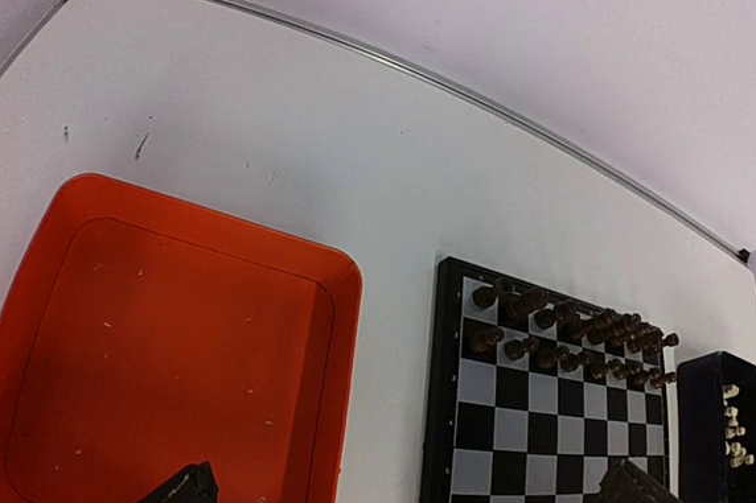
Q1. In the camera image, which side of the board at (522, 437) is the gripper on: left or right? Format: JSON
A1. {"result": "left"}

Q2. Relative to the photo, should the orange tray at (176, 333) be pushed down or up so it arrives at the board at (522, 437)? Format: JSON
A2. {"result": "down"}

Q3. Determine whether a 0.2 m forward translation of the gripper leaves the fingertips short of the point level with the orange tray at (176, 333). Format: JSON
A3. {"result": false}

Q4. Which sideways direction, as seen in the image, moves the gripper away from the orange tray at (176, 333)? Format: JSON
A4. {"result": "right"}

Q5. Does a forward translation of 0.08 m carry the gripper's fingertips past the point level with the board at (522, 437)? Format: JSON
A5. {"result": false}

